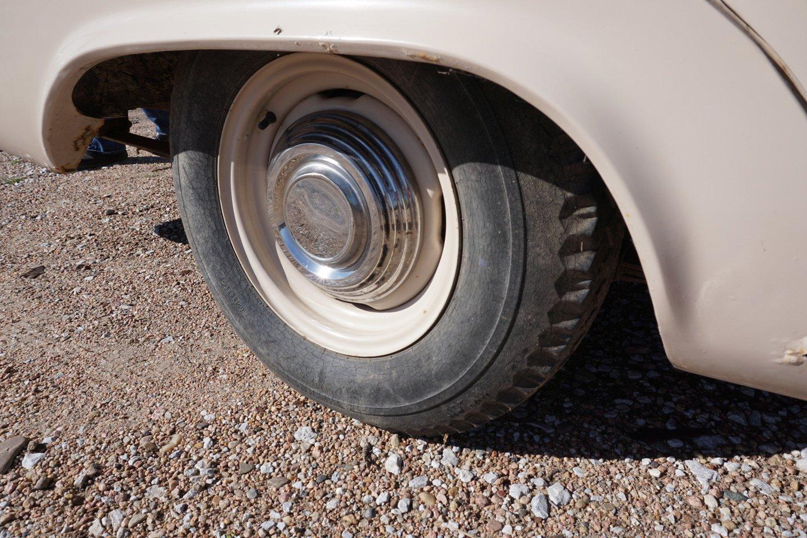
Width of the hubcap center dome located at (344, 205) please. 25.4 cm
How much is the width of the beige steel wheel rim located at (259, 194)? 42.3 cm
